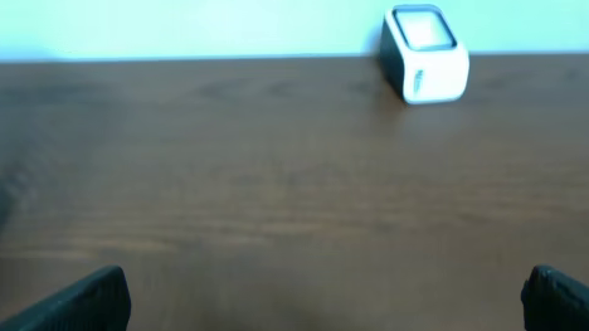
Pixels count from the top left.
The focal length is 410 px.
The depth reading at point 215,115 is 48.7 cm.
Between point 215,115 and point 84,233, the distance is 19.7 cm.
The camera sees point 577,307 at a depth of 7.1 cm.
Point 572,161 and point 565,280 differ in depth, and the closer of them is point 565,280.
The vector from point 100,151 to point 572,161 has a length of 50.2 cm.
